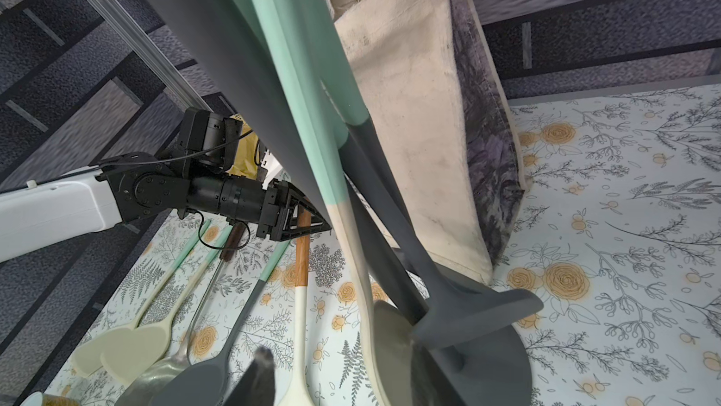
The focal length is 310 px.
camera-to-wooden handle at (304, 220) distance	0.451 metres
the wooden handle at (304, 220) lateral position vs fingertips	Left: 0.052 metres
